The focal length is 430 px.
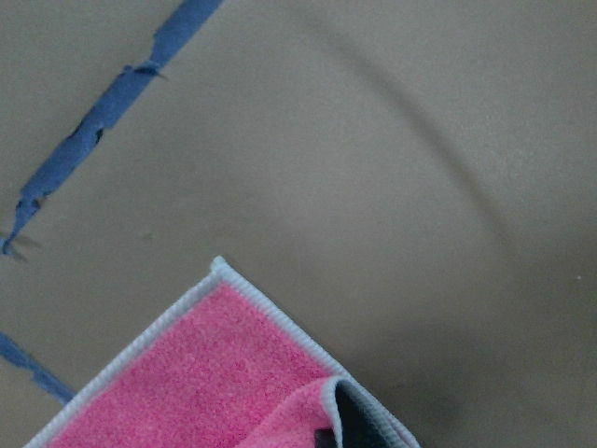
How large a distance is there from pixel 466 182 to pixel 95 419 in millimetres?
188

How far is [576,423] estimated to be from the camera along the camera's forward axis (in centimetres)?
20.1

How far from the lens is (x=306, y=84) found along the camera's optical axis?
165mm

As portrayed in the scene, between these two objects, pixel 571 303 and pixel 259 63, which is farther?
pixel 571 303

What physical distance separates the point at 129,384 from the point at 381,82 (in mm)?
164

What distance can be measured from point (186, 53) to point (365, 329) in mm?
133

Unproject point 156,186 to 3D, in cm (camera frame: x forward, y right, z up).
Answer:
(17.2, -5.7, 1.4)

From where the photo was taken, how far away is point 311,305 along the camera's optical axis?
185 mm

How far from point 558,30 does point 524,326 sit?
0.398ft

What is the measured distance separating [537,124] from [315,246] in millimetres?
101

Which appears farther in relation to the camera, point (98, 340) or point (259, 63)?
point (98, 340)

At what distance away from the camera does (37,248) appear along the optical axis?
175mm

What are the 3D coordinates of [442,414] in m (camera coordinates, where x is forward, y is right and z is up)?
(0.198, 0.066, -0.088)

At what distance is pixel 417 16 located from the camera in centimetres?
16.0

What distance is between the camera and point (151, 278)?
179 mm

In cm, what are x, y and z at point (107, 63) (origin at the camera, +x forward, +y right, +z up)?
(16.1, -7.2, 6.0)

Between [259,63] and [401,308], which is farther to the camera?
[401,308]

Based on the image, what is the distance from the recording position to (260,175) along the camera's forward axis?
17.2 cm

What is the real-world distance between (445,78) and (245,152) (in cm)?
8.2

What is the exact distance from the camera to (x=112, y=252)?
0.176 meters

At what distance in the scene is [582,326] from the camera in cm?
19.0
